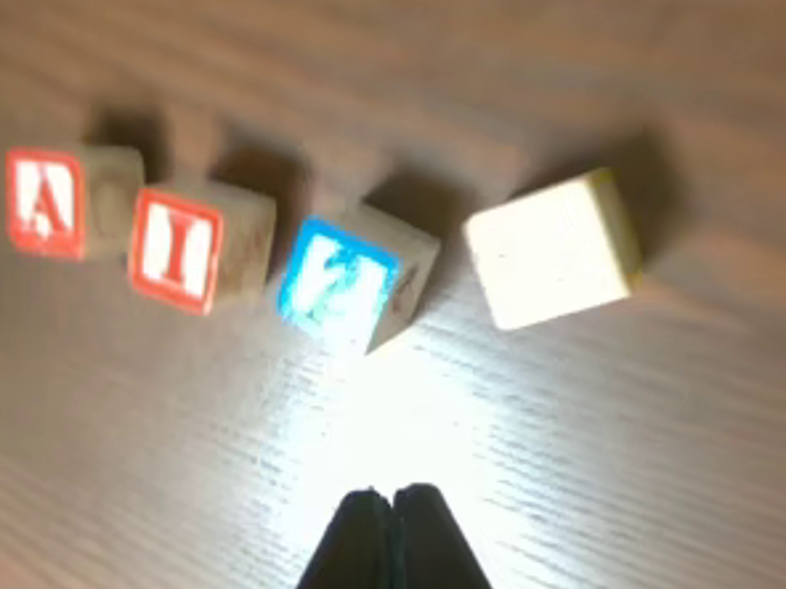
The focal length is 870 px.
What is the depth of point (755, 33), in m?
0.20
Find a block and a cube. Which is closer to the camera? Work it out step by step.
Block: pixel (556, 253), depth ~ 20.1 cm
Cube: pixel (362, 263), depth ~ 22.3 cm
Comparison: 20.1 < 22.3
Answer: block
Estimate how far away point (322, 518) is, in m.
0.28
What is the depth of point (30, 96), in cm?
30.2
